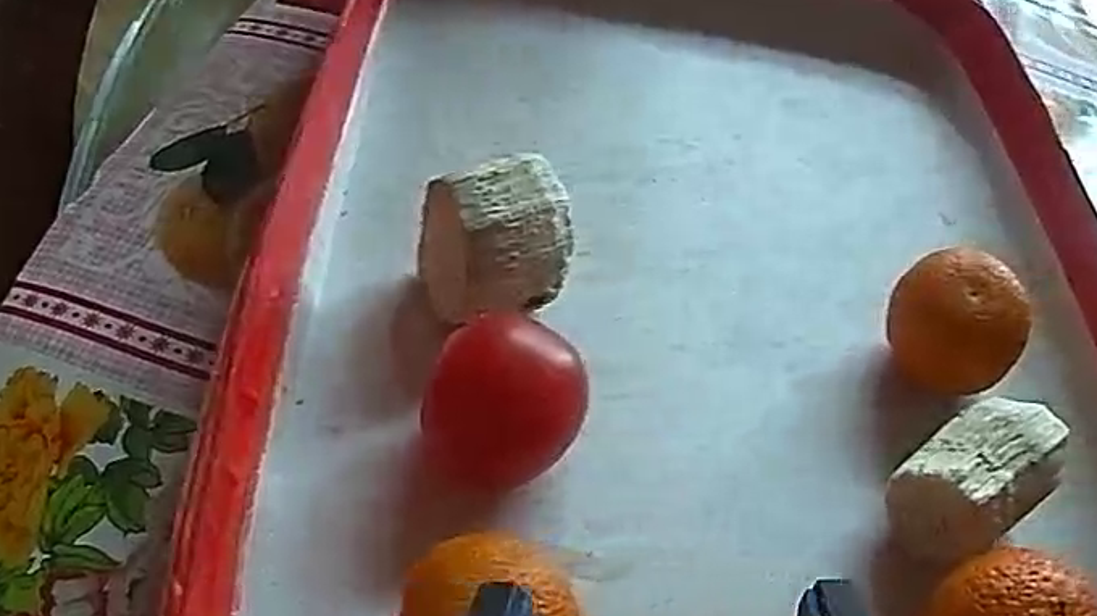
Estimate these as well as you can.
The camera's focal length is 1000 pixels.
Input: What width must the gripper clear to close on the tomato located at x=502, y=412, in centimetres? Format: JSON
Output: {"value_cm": 2.9}
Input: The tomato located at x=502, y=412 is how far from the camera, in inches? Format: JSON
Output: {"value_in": 7.1}
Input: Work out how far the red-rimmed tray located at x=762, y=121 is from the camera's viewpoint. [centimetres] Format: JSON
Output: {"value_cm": 29.5}
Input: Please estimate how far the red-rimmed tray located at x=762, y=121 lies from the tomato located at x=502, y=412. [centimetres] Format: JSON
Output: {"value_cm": 15.2}
